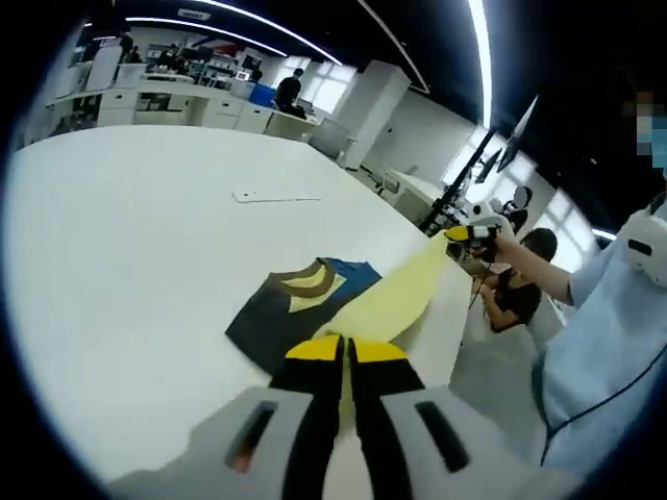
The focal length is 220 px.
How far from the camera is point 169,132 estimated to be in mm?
517

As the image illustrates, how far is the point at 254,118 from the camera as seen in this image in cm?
198.8

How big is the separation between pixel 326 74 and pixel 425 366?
6.410 metres

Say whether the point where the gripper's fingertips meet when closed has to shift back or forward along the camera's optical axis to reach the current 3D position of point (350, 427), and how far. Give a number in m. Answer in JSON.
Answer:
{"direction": "forward", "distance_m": 0.066}

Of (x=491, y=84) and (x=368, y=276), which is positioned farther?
(x=491, y=84)

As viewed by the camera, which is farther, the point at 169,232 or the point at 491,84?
the point at 491,84

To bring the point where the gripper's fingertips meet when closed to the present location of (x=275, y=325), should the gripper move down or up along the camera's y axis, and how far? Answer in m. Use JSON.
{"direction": "down", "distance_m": 0.055}

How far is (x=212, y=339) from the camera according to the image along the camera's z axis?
0.212 meters

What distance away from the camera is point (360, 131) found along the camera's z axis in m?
3.873

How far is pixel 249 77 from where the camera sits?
3.221m

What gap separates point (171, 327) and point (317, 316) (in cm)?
21.2

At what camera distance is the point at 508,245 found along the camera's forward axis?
40.4cm

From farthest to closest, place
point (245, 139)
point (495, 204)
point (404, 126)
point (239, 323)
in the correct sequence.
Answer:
1. point (404, 126)
2. point (245, 139)
3. point (495, 204)
4. point (239, 323)

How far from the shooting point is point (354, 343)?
108 millimetres

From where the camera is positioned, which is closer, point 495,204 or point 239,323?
point 239,323

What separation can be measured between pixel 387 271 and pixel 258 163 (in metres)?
0.528

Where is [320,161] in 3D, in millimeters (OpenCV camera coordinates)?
(-107, -403, 1000)

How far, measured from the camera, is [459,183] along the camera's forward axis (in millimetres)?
998

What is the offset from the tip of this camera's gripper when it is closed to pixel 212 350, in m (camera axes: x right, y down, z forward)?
(-0.150, 0.071, 0.078)

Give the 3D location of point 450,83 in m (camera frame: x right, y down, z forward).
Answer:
(2.027, -3.048, 2.916)

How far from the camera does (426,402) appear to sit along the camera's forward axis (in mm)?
55

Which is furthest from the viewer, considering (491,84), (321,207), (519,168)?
(519,168)

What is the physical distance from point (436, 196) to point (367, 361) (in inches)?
111.95

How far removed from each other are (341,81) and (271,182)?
217.44 inches

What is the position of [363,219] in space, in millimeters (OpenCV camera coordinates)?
(65, -86, 698)

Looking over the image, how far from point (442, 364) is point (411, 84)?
213.94 inches

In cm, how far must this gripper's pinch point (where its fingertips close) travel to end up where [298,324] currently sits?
18.8
